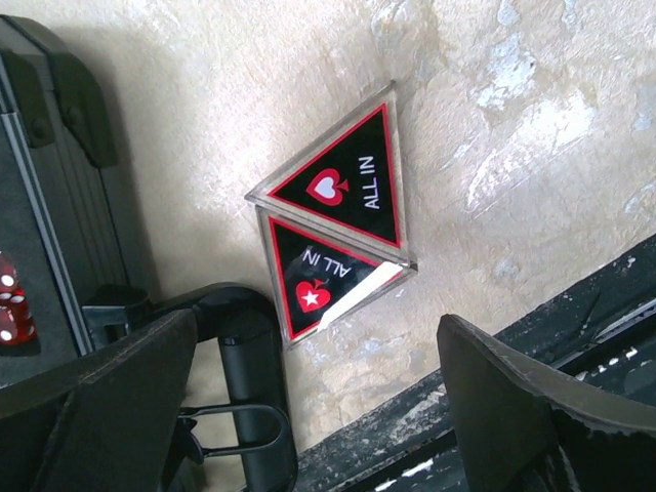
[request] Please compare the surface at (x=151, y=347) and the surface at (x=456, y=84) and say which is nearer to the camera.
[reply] surface at (x=151, y=347)
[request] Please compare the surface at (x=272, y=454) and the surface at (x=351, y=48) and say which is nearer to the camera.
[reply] surface at (x=351, y=48)
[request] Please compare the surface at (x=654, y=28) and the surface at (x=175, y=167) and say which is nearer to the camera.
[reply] surface at (x=654, y=28)
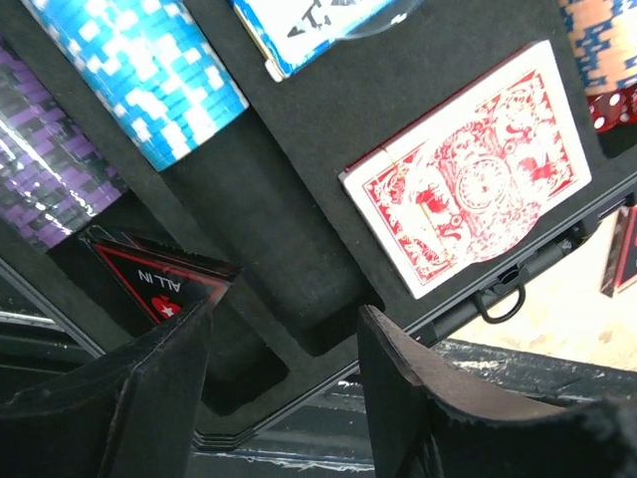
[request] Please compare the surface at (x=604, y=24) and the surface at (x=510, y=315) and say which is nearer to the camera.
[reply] surface at (x=604, y=24)
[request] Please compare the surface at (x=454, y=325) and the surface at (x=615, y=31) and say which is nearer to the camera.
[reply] surface at (x=615, y=31)
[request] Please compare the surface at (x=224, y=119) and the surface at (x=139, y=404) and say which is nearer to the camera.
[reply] surface at (x=139, y=404)
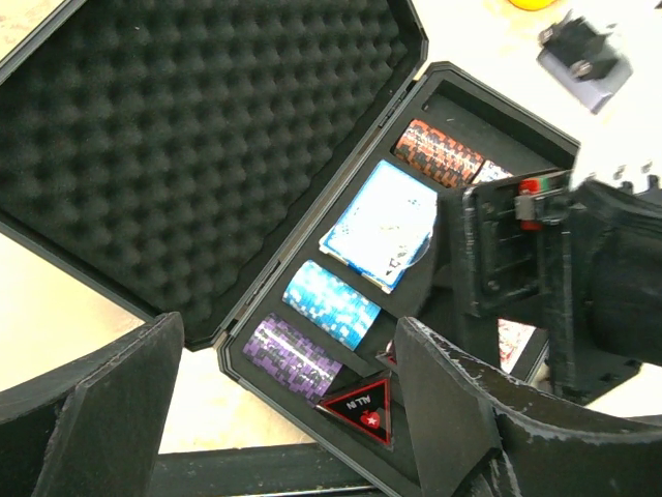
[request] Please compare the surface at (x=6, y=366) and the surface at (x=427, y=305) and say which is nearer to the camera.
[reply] surface at (x=427, y=305)
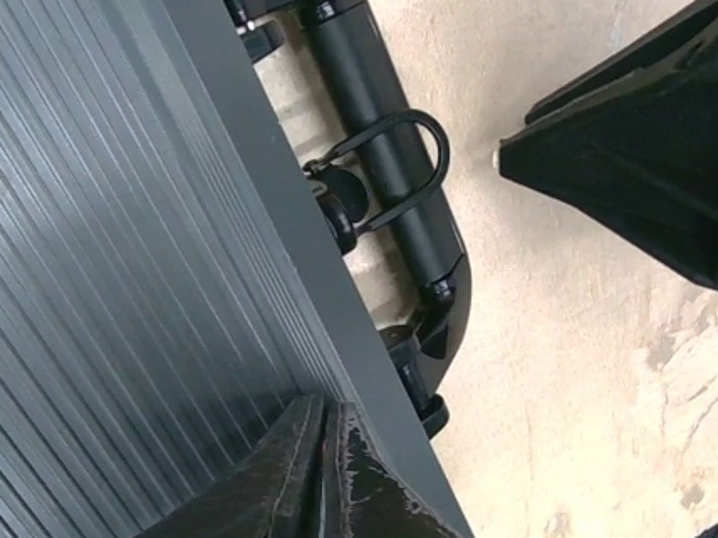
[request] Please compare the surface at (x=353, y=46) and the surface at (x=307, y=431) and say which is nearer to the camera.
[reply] surface at (x=307, y=431)
